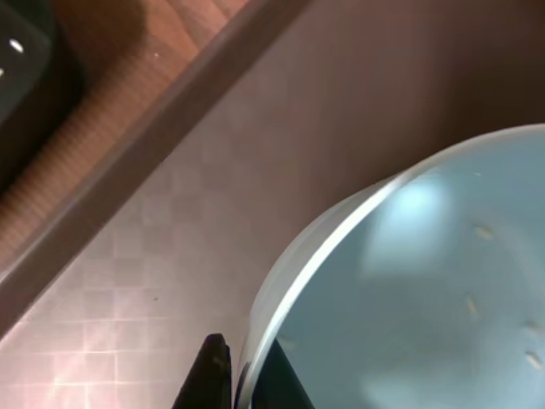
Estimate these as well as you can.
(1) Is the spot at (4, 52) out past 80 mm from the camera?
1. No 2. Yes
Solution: 2
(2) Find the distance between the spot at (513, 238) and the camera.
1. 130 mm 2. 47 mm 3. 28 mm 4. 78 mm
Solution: 1
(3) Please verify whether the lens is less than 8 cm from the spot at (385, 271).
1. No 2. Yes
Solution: 1
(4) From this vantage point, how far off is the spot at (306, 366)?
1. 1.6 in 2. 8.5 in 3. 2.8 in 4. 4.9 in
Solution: 4
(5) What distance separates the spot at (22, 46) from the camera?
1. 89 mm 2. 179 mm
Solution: 2
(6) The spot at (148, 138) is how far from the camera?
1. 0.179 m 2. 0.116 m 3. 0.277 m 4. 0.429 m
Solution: 1
